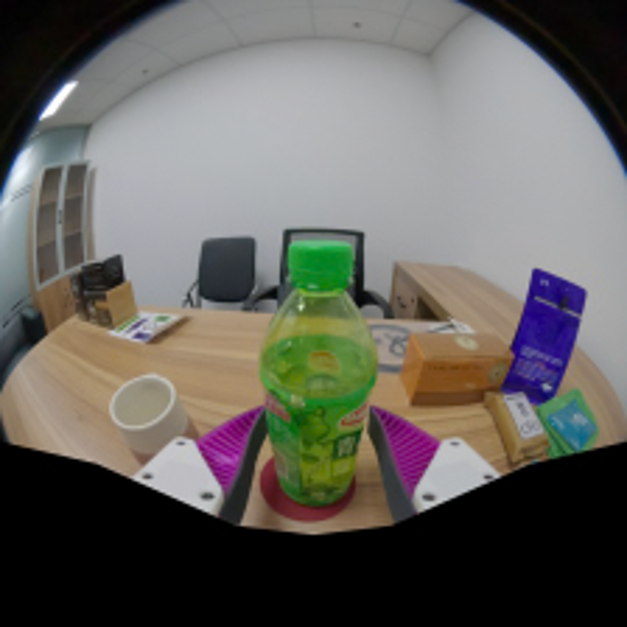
the chairs z distance from camera (inches) = 52.4
true distance the chairs @ (225,272) to the green bottle @ (317,393) (inches) = 53.6
breadth of the green bottle (inches) = 2.1
